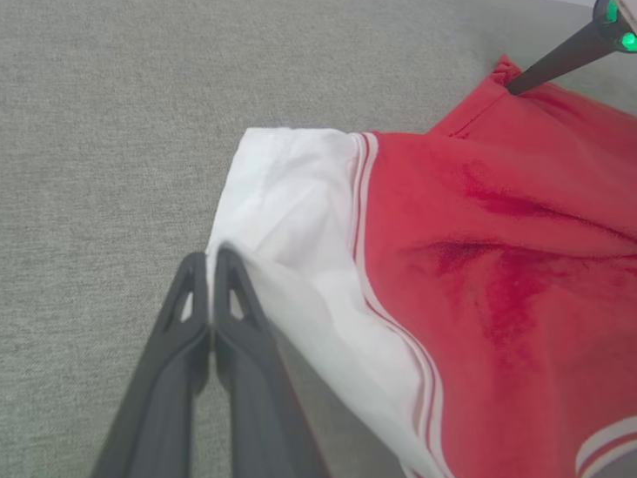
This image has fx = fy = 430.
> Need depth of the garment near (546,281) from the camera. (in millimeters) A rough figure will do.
240
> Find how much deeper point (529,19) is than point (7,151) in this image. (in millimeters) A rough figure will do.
290
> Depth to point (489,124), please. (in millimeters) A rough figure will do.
305
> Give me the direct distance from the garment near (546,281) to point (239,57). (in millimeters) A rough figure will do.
216
